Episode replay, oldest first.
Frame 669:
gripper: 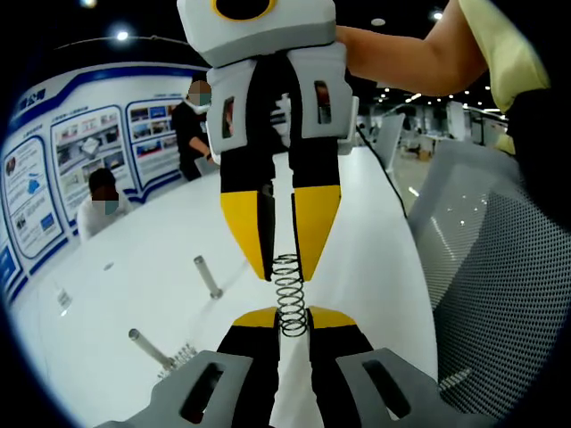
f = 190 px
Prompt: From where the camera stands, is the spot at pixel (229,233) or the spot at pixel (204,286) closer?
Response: The spot at pixel (204,286).

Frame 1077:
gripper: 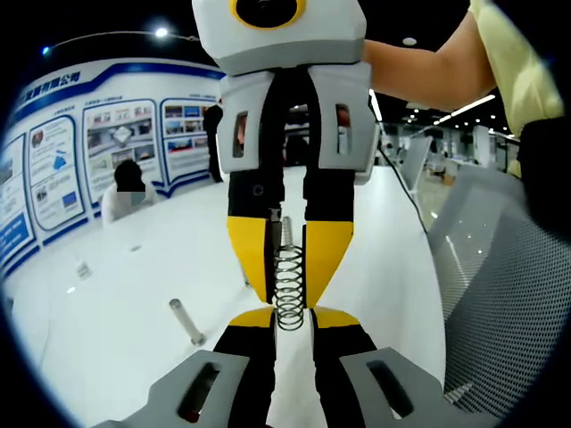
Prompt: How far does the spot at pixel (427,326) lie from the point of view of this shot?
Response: 13.4 centimetres.

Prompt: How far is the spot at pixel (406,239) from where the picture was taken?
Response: 30.6 centimetres.

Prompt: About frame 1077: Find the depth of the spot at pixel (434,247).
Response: 28.5 centimetres.

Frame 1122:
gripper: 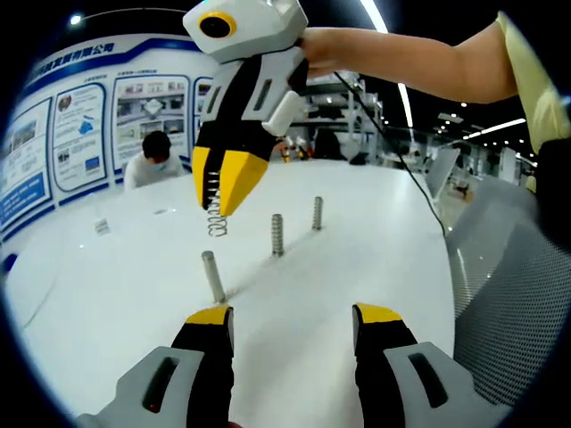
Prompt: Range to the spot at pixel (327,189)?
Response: 61.1 centimetres.

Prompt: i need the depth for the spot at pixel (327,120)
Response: 219.8 centimetres.

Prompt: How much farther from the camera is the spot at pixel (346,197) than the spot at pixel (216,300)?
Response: 36.0 centimetres.

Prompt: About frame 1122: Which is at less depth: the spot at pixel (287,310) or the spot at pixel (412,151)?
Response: The spot at pixel (287,310).

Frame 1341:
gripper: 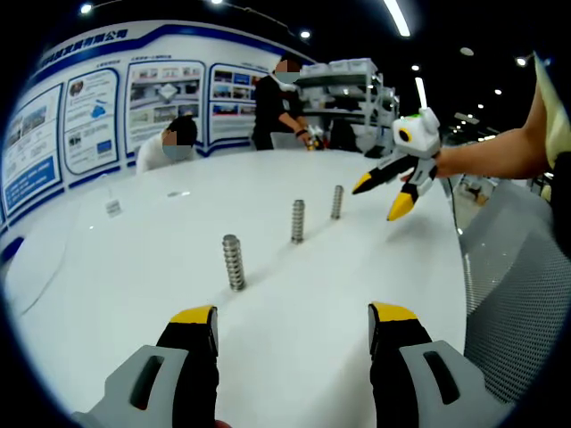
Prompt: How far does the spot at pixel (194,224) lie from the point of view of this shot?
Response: 28.8 centimetres.

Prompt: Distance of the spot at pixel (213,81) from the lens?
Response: 170.5 centimetres.

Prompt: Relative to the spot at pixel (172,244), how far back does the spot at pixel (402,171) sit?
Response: 5.6 centimetres.

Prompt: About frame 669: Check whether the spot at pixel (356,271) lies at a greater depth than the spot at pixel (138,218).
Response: No.

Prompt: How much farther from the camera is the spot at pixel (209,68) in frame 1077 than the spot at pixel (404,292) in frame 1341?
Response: 179.1 centimetres.

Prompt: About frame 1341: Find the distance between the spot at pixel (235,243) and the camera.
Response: 15.3 centimetres.

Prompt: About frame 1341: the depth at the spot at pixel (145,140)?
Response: 143.0 centimetres.

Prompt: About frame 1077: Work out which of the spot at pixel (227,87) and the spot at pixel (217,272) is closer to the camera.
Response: The spot at pixel (227,87).

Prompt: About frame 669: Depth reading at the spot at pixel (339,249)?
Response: 26.1 centimetres.

